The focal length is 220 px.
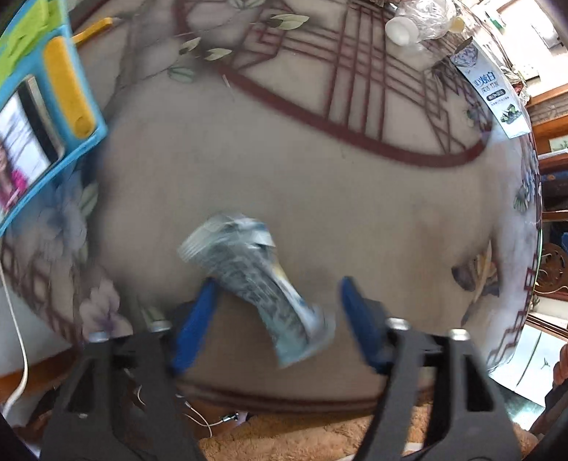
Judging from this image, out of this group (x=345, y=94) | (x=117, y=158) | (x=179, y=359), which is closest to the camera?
(x=179, y=359)

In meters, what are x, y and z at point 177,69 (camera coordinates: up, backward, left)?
(0.119, -0.120, 0.078)

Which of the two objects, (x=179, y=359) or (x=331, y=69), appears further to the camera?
(x=331, y=69)

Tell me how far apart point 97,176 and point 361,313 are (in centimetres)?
18.2

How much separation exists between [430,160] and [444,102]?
7.9 cm

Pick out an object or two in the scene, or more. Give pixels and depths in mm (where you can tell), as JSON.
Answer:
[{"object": "lit screen", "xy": [30, 115]}, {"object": "crumpled silver-blue wrapper", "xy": [256, 286], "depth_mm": 109}]

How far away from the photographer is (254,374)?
133 mm

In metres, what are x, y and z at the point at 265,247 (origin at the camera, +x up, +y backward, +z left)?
(-0.008, -0.107, 0.009)

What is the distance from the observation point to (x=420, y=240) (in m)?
0.148

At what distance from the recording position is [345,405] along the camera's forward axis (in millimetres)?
144

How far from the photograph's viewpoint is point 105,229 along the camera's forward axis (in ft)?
0.382

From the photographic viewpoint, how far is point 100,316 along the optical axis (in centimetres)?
11.6

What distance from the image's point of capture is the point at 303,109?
0.437 feet

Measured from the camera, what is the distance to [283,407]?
0.137m

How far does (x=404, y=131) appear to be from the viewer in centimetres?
14.4

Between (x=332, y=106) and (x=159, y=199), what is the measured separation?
0.427ft

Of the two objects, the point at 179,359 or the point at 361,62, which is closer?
the point at 179,359

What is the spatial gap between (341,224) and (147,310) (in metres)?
0.140
